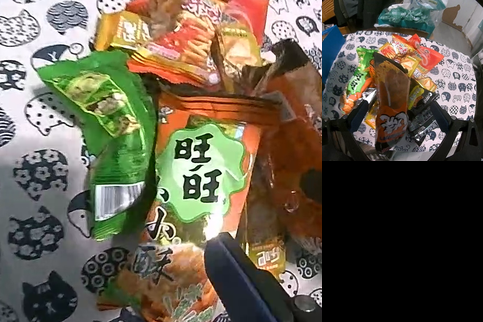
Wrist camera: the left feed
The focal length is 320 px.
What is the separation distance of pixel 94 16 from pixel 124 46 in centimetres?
5.9

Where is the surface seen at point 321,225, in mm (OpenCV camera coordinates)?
(112, 44, 198)

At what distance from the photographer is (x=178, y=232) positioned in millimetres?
182

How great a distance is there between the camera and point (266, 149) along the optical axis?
0.701 ft

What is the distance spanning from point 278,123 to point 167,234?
0.319ft

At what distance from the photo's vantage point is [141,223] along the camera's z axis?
0.730 ft

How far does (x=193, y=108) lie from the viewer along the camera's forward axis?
21.1cm

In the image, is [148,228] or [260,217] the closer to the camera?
[148,228]

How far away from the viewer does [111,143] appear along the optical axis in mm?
219

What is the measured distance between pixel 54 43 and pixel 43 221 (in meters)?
0.16

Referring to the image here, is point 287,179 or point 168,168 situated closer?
point 168,168

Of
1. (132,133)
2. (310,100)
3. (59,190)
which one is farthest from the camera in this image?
(59,190)

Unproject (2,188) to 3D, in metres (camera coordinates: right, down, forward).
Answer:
(-0.111, 0.021, 0.209)

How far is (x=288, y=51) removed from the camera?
0.544 feet

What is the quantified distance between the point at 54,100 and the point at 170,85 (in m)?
0.10

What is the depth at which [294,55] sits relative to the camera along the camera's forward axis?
0.544 feet

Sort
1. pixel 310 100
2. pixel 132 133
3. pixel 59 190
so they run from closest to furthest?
pixel 310 100 → pixel 132 133 → pixel 59 190

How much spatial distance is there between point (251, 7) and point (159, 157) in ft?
0.74

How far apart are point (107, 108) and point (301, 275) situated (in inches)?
8.71

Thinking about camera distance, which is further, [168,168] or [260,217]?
[260,217]

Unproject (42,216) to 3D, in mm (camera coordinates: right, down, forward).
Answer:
(-83, 41, 217)

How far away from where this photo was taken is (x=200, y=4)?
23.0 cm

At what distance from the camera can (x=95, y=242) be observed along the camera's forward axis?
0.749 ft
